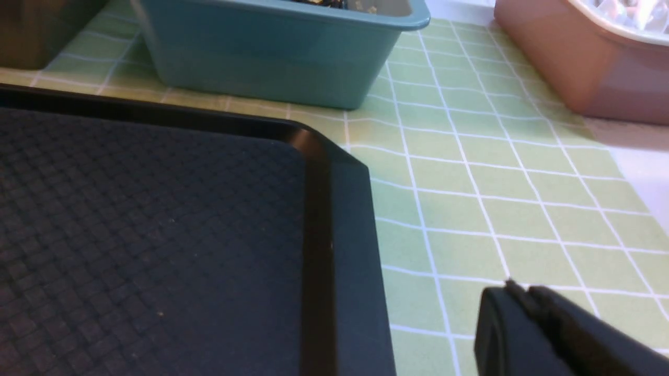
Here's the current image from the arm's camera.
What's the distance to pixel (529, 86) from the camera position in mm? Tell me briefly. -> From the viewpoint of this photo, pixel (529, 86) is 502 mm away.
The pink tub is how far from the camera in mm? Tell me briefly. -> From where the picture was taken, the pink tub is about 459 mm away.
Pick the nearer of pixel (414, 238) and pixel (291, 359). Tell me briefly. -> From the camera's viewpoint, the closer of pixel (414, 238) and pixel (291, 359) is pixel (291, 359).
